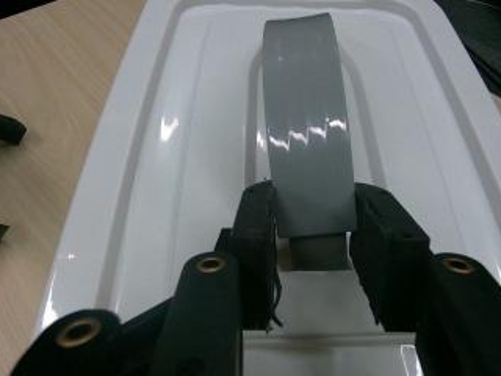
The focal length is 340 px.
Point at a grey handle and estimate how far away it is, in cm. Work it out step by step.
Pixel: (306, 118)
Edge pixels: (269, 147), (350, 139)
Apparent size = sqrt((350 - 269)^2 + (147 - 139)^2) = 81 px
Real size: about 2.3 cm
Distance from the camera = focal length * real size / apparent size = 340 * 2.3 / 81 = 9.7 cm
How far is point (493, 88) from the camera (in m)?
1.312
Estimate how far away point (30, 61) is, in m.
0.349
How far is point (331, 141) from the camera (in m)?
0.096
